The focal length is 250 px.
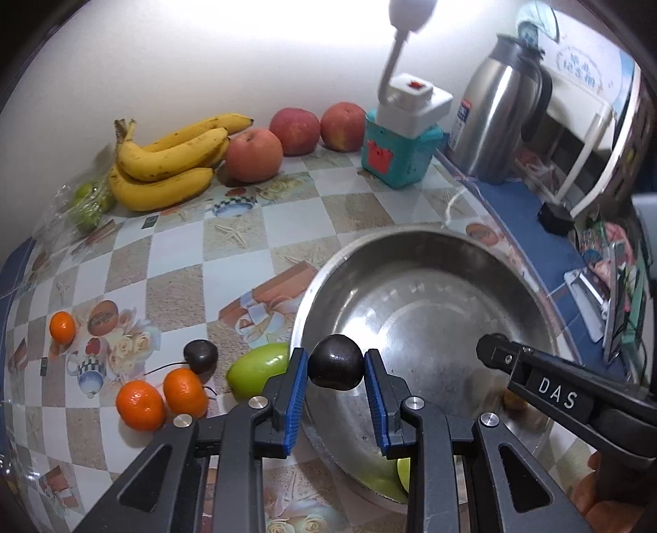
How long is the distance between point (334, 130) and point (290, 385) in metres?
0.339

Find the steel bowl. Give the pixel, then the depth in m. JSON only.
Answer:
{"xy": [431, 241], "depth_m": 0.219}

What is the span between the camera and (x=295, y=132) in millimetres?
288

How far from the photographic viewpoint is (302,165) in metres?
0.312

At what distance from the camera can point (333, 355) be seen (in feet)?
0.373

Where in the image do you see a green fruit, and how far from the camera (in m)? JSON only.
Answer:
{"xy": [259, 369], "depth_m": 0.144}

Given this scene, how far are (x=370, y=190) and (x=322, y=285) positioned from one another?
0.555 feet

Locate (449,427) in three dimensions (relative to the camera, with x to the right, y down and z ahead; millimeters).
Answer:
(38, 45, 67)

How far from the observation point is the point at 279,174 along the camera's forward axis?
0.974 feet

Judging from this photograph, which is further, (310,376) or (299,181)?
(299,181)

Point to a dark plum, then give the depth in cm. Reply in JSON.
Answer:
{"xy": [336, 363], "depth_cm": 11.2}

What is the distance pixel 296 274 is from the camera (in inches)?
8.64

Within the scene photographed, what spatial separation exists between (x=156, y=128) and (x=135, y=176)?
11.9cm

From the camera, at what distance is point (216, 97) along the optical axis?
268 mm

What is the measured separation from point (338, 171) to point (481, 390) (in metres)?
0.299

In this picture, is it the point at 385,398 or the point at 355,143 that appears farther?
the point at 355,143

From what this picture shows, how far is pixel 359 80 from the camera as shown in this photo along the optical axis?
306 mm

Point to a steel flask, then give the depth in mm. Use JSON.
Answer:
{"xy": [499, 110], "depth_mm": 246}

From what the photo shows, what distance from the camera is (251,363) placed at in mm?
146

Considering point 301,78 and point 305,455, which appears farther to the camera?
point 301,78

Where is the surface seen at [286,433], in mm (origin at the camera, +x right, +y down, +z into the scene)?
(-15, 45, 68)
